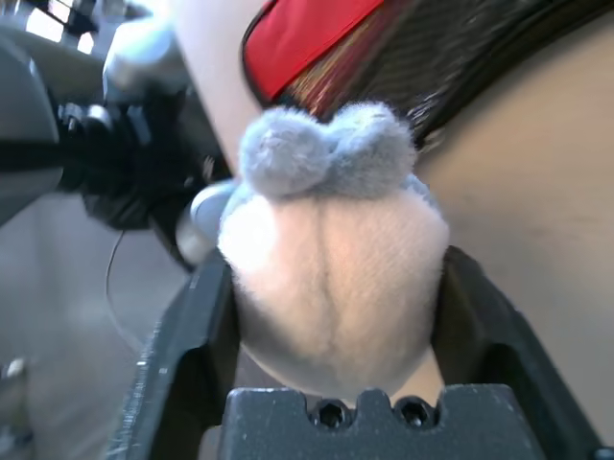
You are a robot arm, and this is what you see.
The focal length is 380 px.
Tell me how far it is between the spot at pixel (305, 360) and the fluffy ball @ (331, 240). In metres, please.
It's about 0.036 m.

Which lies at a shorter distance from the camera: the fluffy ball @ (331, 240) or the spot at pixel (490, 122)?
The fluffy ball @ (331, 240), it seems.

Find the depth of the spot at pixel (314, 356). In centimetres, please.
It's about 10.8 cm away.

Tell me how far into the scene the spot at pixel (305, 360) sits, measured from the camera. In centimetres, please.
Approximately 10.9 cm.

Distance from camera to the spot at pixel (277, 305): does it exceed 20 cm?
No

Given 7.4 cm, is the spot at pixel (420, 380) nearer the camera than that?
No

